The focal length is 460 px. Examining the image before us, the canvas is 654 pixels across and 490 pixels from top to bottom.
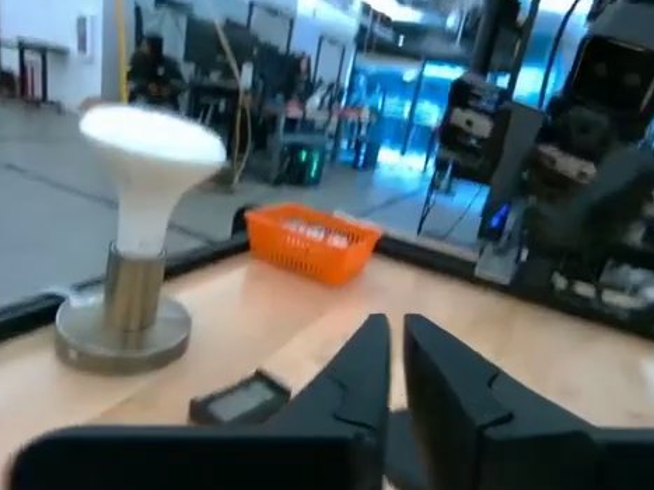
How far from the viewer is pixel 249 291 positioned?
0.500 metres

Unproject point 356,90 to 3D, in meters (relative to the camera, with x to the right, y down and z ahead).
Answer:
(0.289, -1.490, 4.372)

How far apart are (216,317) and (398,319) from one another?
0.634 ft

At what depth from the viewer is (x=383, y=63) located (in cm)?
425.8

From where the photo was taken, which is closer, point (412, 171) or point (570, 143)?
point (570, 143)

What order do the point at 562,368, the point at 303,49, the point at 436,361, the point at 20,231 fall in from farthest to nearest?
the point at 303,49 > the point at 20,231 > the point at 562,368 > the point at 436,361

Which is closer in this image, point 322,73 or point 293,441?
point 293,441

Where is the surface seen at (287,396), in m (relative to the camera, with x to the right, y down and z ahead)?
(-0.027, 0.107, 0.319)

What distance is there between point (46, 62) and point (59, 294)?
5.424 m

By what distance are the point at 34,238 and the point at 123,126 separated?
98.34 inches

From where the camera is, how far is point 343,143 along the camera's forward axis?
451.1 centimetres

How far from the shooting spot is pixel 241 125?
4336mm

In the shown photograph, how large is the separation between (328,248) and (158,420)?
285 millimetres

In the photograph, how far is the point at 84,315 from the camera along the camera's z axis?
35.1 cm

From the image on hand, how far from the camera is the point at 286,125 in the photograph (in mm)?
4396

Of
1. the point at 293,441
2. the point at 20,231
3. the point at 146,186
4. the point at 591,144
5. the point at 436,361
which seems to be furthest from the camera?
the point at 20,231

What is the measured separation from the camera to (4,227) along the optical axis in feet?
8.072

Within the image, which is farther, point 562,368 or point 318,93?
point 318,93

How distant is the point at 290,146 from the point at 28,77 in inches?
112.03

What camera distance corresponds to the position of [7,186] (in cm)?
307.9

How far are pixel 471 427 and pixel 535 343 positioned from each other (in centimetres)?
49.4

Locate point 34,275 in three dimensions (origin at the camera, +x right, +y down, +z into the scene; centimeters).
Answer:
(-127.5, 13.2, 203.4)

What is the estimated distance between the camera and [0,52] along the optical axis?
15.493ft
